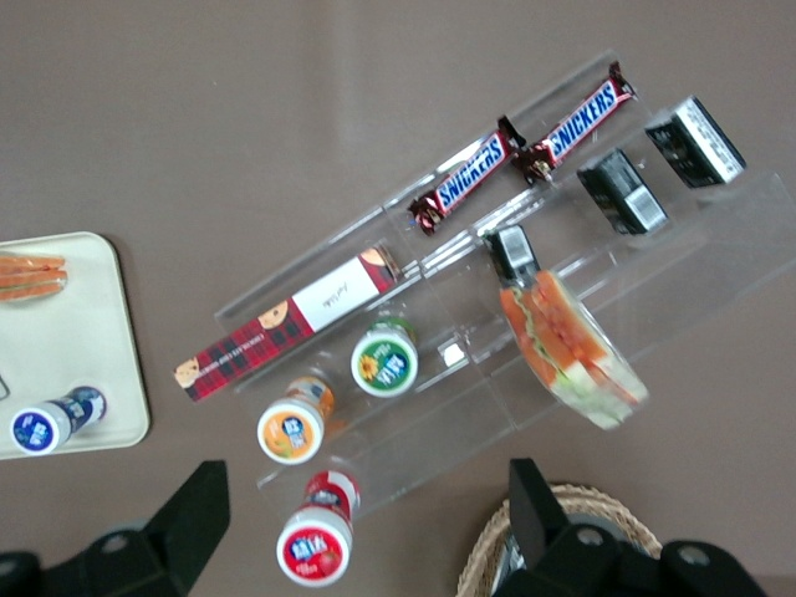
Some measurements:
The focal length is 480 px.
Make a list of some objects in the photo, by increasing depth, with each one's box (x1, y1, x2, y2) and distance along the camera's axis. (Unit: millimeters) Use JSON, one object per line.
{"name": "packaged sandwich", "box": [485, 226, 648, 429], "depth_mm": 342}
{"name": "chocolate candy bar", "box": [646, 96, 746, 188], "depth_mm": 393}
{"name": "chocolate candy bar", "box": [577, 149, 668, 235], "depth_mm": 397}
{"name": "chocolate candy bar", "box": [484, 225, 540, 287], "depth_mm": 409}
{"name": "orange labeled bottle", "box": [257, 376, 335, 465], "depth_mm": 411}
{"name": "chocolate candy bar", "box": [174, 246, 398, 400], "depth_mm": 461}
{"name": "chocolate candy bar", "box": [512, 62, 634, 182], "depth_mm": 493}
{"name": "chocolate candy bar", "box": [408, 117, 526, 235], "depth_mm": 505}
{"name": "blue labeled bottle", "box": [11, 387, 106, 455], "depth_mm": 511}
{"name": "wicker basket", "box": [456, 484, 662, 597], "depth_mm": 565}
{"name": "clear plastic tray", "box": [216, 53, 796, 517], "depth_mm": 567}
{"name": "white tray", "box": [0, 231, 149, 459], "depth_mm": 584}

